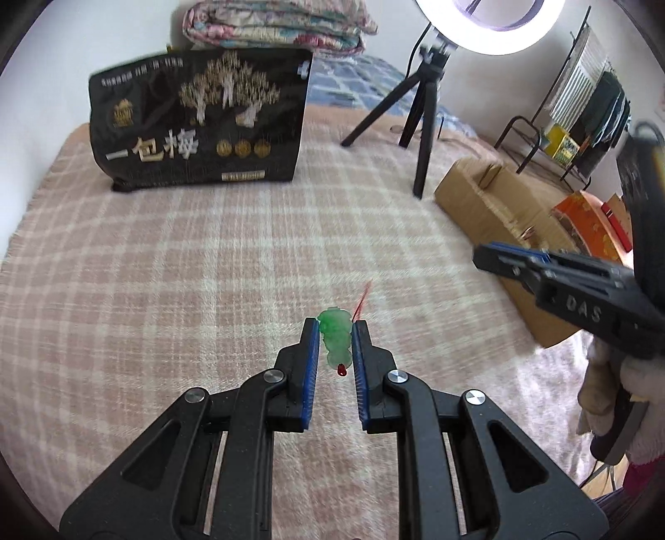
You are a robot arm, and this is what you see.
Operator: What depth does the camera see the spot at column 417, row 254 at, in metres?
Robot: Its depth is about 0.256 m.
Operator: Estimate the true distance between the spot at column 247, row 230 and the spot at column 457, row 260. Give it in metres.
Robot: I'd say 0.224 m.
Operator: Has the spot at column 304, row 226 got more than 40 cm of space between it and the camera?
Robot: No.
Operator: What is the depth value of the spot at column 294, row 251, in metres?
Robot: Roughly 0.224 m.
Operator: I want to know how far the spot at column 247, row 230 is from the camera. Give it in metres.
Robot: It's roughly 0.224 m from the lens.
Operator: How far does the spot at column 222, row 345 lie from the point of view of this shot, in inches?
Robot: It's roughly 6.4 in from the lens.
